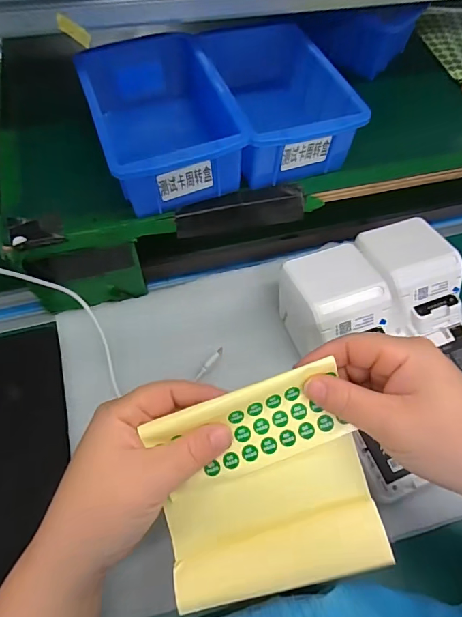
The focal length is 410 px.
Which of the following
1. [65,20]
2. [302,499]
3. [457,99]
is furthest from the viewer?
[457,99]

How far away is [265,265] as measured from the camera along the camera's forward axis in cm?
41.0

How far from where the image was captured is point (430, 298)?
0.359 metres

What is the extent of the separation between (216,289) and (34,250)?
16.6cm

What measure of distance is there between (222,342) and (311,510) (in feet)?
0.573

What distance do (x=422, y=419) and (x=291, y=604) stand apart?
12.3 cm

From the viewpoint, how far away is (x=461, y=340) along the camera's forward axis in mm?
371

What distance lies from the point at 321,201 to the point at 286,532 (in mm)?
246

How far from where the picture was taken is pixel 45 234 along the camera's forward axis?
0.298 meters

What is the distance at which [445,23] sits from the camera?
0.479 m

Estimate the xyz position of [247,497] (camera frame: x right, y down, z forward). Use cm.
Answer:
(0.9, 11.0, 23.9)

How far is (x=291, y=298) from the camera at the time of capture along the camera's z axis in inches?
13.83

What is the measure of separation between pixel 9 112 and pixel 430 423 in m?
0.410

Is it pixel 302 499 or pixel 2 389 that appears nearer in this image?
pixel 302 499

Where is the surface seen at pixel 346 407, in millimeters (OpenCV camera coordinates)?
(65, 55, 231)

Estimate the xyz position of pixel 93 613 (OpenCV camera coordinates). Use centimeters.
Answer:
(-7.5, 16.7, 22.5)

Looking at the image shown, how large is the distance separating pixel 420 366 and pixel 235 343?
184 mm

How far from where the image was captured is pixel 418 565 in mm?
302

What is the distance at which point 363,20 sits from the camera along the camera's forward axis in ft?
1.227

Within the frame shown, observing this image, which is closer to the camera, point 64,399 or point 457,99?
point 64,399

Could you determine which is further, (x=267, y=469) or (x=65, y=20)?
(x=65, y=20)

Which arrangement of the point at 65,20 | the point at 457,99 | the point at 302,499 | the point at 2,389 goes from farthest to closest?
the point at 457,99 → the point at 2,389 → the point at 65,20 → the point at 302,499

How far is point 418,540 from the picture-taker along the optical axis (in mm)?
308
